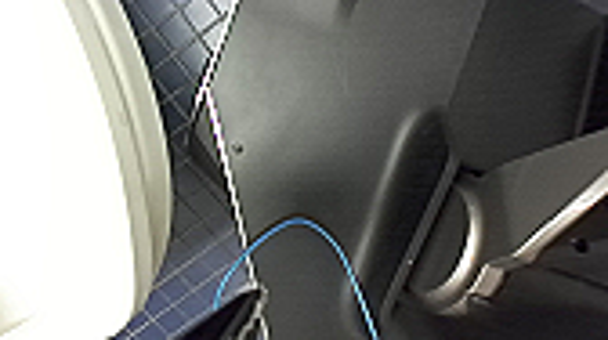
in the picture how much farther away the surface at 577,92 is than the surface at 273,99
(in m) Leave out the unit.
0.085
Depth estimate for the surface at 349,298, please. (in m) Leave out the unit.
0.329
What's the camera depth reading for the surface at 258,74, in m? Leave out the unit.
0.295
Can you tell me whether the surface at 403,265 or the surface at 519,74 is closer to the camera?
surface at 403,265
what's the real distance the surface at 428,153 to the surface at 403,265
(in m) Leave out the unit.
0.106
What depth does the camera see the surface at 428,153 at, in m? Leave out the unit.
0.300
